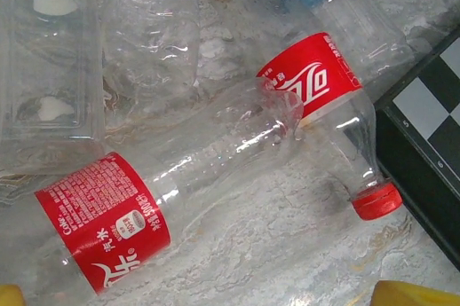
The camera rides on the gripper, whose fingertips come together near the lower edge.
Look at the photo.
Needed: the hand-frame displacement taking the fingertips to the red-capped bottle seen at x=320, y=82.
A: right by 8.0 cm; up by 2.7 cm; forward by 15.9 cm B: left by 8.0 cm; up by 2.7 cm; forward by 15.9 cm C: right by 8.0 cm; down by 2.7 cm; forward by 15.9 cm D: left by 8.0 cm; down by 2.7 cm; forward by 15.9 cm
A
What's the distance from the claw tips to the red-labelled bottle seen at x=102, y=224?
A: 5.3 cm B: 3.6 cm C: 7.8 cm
C
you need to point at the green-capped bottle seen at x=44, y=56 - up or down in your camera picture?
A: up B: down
A
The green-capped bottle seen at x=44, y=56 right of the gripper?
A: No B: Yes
A
